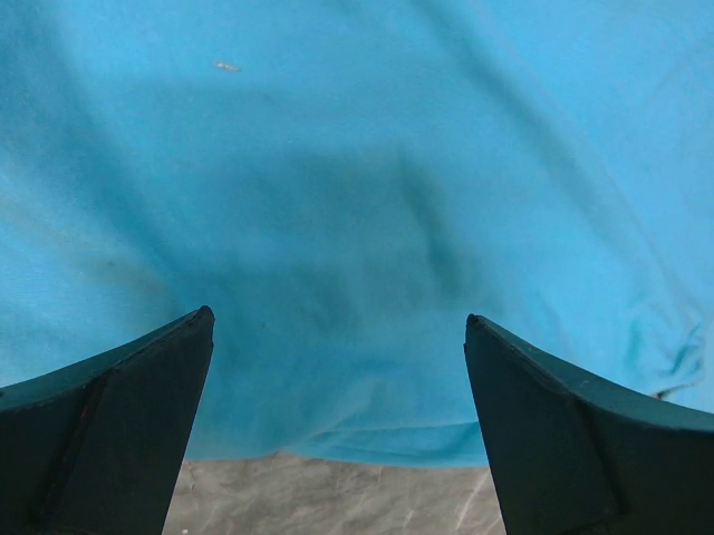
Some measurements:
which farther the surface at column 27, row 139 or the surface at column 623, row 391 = the surface at column 27, row 139
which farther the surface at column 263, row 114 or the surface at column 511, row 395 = the surface at column 263, row 114
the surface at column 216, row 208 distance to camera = 17 cm
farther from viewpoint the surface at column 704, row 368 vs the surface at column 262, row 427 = the surface at column 704, row 368
